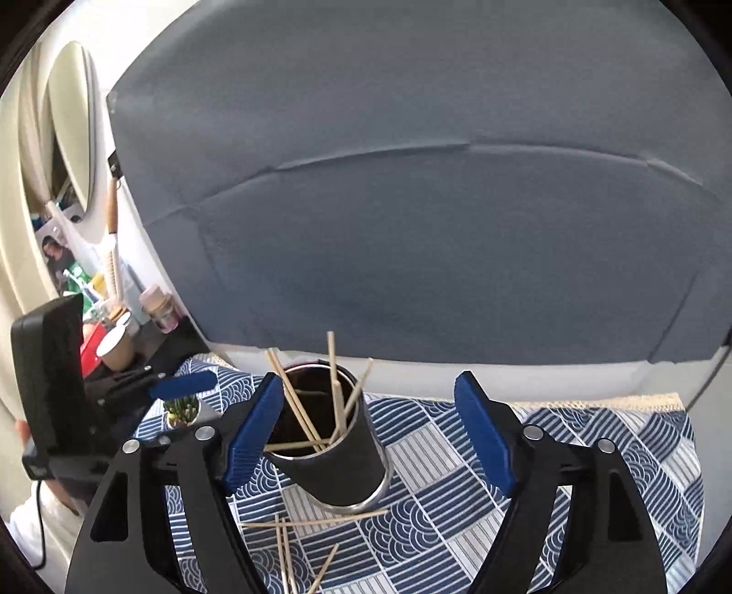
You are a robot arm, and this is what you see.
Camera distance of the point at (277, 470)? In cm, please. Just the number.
32.2
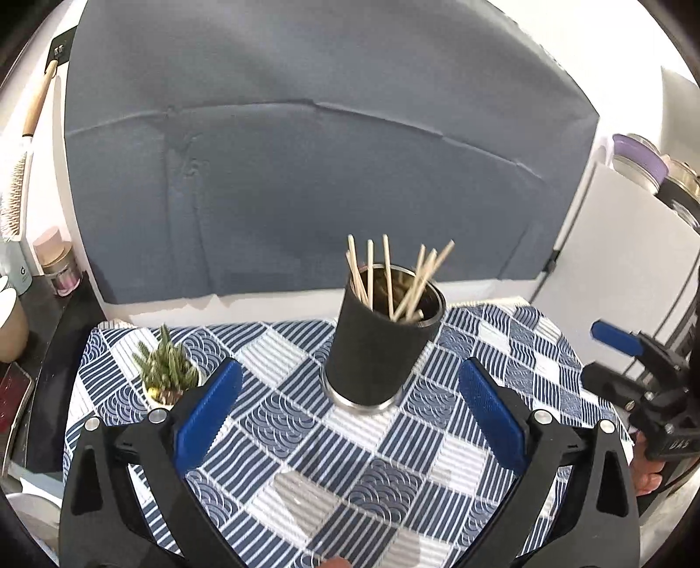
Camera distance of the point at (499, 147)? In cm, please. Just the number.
40.3
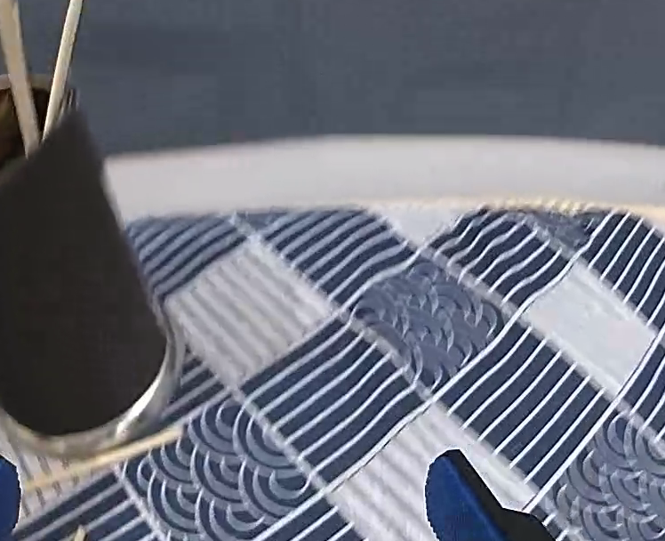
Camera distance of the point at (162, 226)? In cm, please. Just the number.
35.6
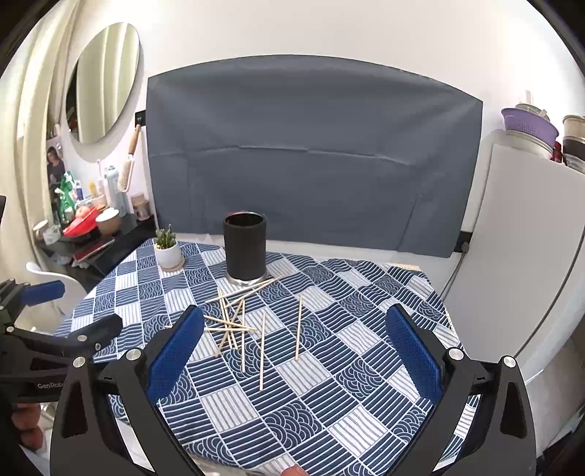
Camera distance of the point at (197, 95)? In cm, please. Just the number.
55.6
